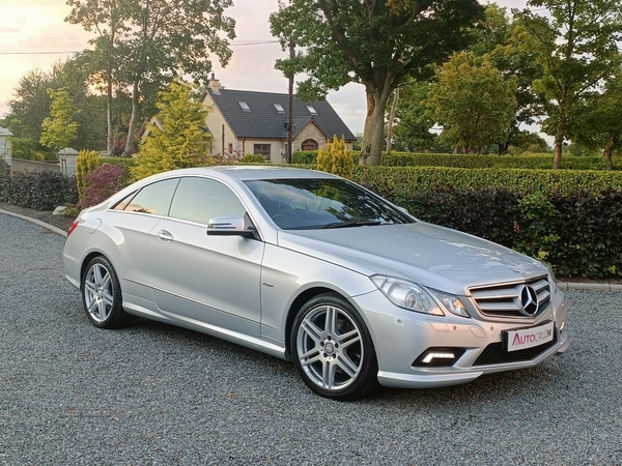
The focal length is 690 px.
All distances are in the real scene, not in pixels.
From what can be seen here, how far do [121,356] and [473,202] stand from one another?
18.7 feet

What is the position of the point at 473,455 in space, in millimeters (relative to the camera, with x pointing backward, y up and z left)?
(-3711, -1196, -872)

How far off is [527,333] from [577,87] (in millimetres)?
23978

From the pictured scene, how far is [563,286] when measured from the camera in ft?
28.6

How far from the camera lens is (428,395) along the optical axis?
466 cm

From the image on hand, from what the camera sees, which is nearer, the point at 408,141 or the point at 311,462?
the point at 311,462

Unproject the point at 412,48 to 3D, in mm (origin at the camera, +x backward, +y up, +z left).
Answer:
(-28203, 7563, -4131)

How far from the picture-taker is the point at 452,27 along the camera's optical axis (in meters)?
27.5

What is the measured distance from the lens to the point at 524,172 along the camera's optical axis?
17.5m

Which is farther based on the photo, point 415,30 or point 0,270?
point 415,30

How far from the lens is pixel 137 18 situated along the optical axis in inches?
1709

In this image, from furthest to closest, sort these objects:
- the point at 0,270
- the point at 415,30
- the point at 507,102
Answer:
the point at 507,102 → the point at 415,30 → the point at 0,270

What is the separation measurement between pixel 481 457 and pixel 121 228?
3.87m

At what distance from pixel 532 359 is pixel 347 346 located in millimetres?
1197

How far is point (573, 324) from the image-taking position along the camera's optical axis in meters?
6.86

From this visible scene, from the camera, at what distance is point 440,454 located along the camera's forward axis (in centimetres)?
372

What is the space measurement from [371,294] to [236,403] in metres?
1.16

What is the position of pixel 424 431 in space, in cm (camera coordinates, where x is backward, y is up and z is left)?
(-404, -116, -67)

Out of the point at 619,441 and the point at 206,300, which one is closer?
the point at 619,441

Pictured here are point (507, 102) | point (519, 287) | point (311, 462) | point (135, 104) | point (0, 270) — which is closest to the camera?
point (311, 462)

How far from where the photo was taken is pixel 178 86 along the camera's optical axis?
15641 mm

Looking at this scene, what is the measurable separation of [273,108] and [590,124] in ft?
118

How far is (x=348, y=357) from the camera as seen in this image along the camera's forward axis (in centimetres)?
445
